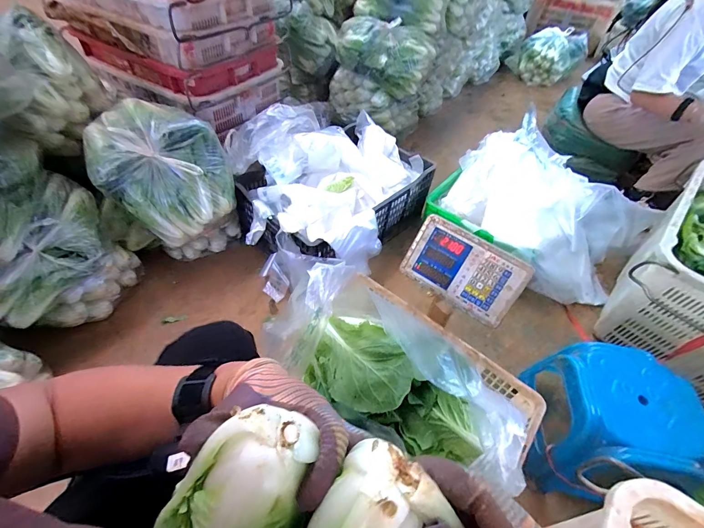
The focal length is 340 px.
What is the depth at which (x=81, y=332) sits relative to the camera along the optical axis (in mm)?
914

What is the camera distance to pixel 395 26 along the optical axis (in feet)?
4.703

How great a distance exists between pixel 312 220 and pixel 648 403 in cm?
86.8

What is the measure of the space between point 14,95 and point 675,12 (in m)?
1.855

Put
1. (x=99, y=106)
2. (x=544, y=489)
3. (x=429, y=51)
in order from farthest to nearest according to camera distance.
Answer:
(x=429, y=51) > (x=99, y=106) > (x=544, y=489)

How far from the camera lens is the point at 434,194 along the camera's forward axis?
1258mm

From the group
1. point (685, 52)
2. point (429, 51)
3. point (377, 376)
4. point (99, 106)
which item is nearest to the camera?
point (377, 376)

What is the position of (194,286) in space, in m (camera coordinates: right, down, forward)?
(-0.479, 0.069, 1.047)

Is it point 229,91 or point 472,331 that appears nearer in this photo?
point 472,331

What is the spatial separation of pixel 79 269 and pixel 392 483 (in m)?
0.953

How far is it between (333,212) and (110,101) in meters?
0.672

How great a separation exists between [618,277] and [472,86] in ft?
5.407

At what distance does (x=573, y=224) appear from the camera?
3.730ft

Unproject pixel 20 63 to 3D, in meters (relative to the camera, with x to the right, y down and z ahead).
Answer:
(-0.796, -0.481, 0.826)

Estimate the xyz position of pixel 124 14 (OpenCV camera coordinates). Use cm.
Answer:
(-65.1, -71.2, 98.3)

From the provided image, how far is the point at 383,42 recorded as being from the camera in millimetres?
1450

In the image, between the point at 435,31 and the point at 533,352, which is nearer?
the point at 533,352

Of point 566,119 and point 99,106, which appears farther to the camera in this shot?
point 566,119

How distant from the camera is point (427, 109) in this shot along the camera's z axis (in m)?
1.756

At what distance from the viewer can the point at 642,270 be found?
0.890m

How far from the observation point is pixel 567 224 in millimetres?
1133

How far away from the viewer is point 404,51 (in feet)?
4.751

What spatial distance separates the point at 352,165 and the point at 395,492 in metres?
1.172
